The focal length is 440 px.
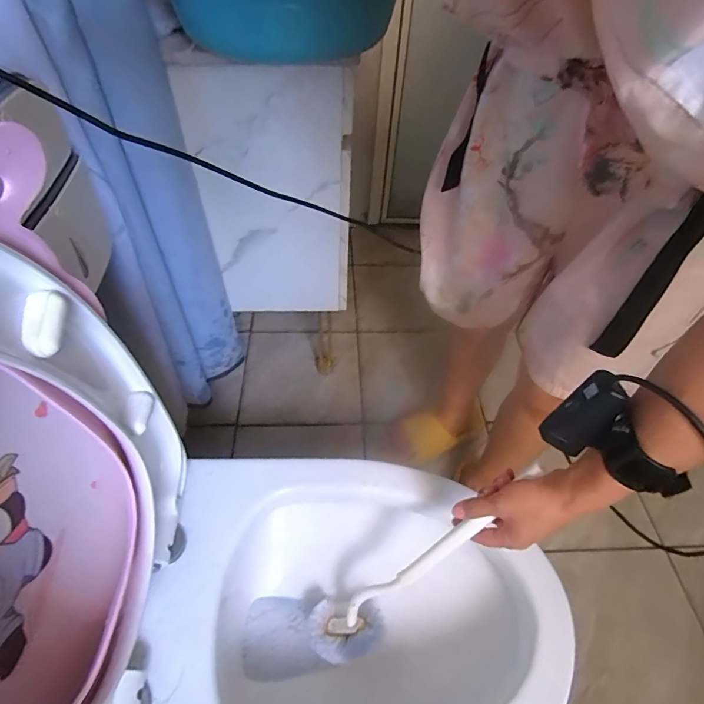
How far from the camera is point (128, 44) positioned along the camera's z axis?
0.545 metres

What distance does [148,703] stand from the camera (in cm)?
41.8

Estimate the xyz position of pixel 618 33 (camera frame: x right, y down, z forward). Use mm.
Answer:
(107, -128, 177)

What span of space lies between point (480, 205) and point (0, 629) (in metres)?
0.596

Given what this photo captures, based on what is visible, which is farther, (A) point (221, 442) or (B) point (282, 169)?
(A) point (221, 442)

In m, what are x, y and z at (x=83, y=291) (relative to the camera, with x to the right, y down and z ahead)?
(-0.207, -0.047, 0.340)

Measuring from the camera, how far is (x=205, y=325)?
2.850ft

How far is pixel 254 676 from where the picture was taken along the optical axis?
0.578 metres

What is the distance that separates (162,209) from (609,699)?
108.8cm

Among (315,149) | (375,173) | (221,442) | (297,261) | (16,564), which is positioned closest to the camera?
(16,564)

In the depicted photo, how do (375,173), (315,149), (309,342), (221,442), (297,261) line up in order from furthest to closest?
1. (375,173)
2. (309,342)
3. (221,442)
4. (297,261)
5. (315,149)

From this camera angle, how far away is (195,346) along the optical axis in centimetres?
88.0

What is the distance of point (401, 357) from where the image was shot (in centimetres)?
118.8

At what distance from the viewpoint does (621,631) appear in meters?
0.806

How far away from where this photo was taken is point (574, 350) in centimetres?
54.7

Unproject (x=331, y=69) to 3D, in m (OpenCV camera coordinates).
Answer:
(-0.029, -0.404, 0.630)

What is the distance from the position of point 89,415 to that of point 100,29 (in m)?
0.450

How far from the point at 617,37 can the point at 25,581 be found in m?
0.492

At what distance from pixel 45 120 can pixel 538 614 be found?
763 millimetres

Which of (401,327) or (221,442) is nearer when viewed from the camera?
(221,442)

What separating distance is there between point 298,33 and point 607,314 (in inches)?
18.90

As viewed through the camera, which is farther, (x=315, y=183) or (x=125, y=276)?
(x=315, y=183)

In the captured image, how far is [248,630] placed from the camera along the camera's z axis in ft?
1.987
